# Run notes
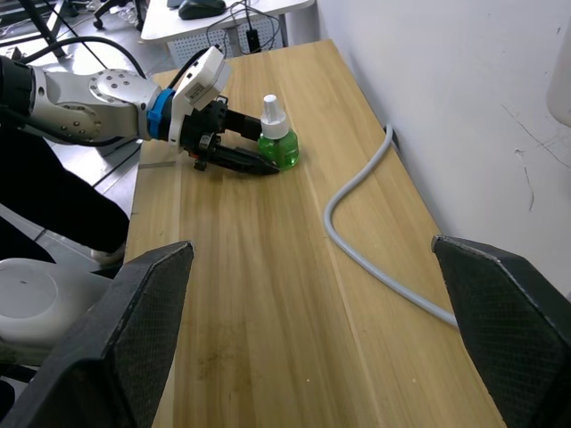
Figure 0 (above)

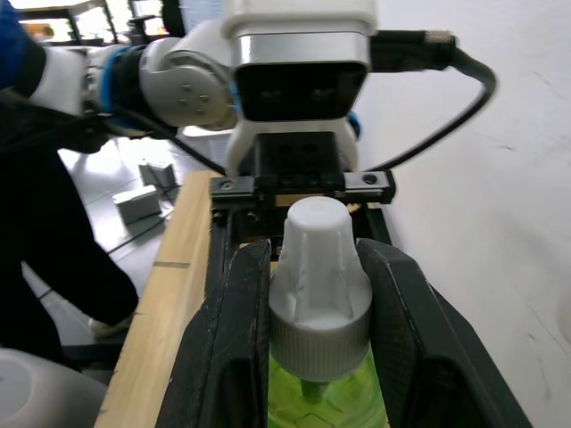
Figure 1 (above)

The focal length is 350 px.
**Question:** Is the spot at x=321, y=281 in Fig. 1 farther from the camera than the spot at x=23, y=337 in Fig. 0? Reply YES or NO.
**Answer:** NO

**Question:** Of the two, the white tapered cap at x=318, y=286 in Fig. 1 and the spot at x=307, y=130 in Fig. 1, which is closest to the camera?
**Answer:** the white tapered cap at x=318, y=286 in Fig. 1

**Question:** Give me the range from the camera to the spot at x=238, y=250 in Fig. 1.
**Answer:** 8.8 cm

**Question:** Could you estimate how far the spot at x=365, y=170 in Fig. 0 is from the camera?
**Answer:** 35.9 cm

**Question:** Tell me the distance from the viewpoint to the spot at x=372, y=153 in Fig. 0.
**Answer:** 38.2 cm

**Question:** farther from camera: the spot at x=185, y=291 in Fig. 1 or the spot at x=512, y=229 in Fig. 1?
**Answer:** the spot at x=185, y=291 in Fig. 1

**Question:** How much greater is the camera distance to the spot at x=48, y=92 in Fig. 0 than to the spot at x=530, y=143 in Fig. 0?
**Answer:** 12.0 cm

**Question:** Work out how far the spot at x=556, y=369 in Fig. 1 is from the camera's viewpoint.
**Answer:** 18.6 cm

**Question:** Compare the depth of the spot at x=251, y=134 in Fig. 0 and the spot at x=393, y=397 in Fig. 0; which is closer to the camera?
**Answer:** the spot at x=393, y=397 in Fig. 0

